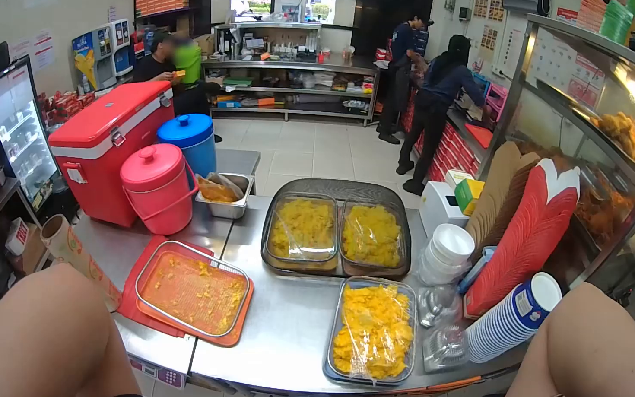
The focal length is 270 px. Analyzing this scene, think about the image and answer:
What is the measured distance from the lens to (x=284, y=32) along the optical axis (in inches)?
117.90

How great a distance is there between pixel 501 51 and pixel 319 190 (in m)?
2.32

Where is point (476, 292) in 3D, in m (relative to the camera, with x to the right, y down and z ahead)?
(0.441, 0.267, 0.618)

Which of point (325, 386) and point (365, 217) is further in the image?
point (365, 217)

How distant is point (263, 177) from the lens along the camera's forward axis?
2364 mm

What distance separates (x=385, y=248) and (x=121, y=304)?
823mm

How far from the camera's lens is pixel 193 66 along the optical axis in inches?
97.10

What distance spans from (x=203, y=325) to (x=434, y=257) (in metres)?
0.65

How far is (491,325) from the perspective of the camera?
505mm

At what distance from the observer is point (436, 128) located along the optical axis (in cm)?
184.4

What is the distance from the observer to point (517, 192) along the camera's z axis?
52.0 cm

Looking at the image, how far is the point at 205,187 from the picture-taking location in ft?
2.58

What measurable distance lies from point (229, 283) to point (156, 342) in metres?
0.28

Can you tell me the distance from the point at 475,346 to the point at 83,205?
1318 mm

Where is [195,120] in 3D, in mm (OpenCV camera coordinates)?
(-445, -279, 870)

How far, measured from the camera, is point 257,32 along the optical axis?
3.03 m

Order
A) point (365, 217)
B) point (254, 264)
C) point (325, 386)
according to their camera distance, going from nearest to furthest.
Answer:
point (325, 386) < point (254, 264) < point (365, 217)

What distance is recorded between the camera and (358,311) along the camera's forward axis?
63.6cm

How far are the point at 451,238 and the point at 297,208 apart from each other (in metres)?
0.51

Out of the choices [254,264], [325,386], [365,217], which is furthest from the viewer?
[365,217]

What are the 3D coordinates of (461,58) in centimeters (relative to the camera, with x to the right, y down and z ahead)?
(110.3, -106.0, 161.5)

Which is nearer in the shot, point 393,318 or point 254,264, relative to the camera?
point 393,318

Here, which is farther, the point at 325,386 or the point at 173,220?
the point at 173,220
